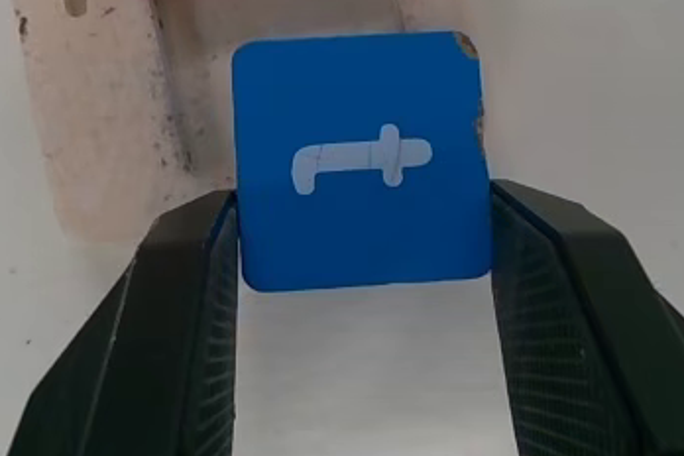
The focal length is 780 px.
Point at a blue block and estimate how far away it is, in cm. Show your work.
Pixel: (360, 152)
Edges: (354, 38), (369, 283)
Span in pixels = √((369 − 354)² + (283 − 38)²) = 245 px
Physical span ≈ 3.0 cm
Depth = focal length × physical span ÷ span in pixels = 780 × 3.0 ÷ 245 = 9.6 cm
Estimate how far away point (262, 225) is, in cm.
9.4
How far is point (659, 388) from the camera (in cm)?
6.2
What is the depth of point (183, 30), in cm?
11.8
